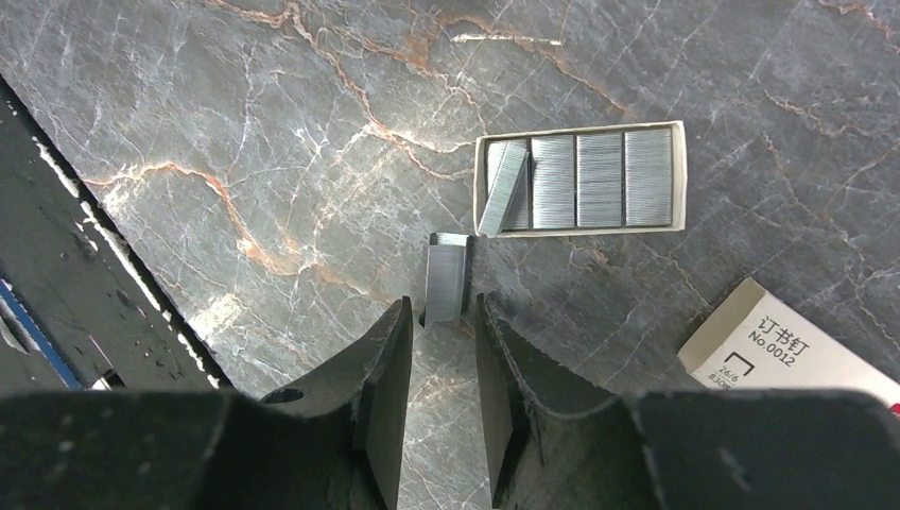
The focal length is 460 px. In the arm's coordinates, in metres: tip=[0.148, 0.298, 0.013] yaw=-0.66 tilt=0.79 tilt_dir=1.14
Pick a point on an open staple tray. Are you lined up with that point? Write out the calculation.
Open staple tray: pixel (578, 179)
Going straight down, the gripper lands at: (444, 306)
Offset right in the picture ≈ 0.040 m
Offset up in the picture ≈ 0.041 m
Picture right, in the arm's axes = (cos(yaw), sin(yaw)) = (cos(-0.66), sin(-0.66)) = (0.790, -0.613)
Picture up, in the arm's axes = (-sin(yaw), cos(yaw)) = (0.613, 0.790)
Move = offset right × picture right + offset up × picture up = 0.040 × (0.790, -0.613) + 0.041 × (0.613, 0.790) = (0.057, 0.008) m
Goal = tip + move = (0.148, 0.298) + (0.057, 0.008) = (0.205, 0.306) m
Length of the move = √(0.057² + 0.008²) = 0.058 m
Lined up (within 0.02 m)? 0.058 ≥ 0.02, so no
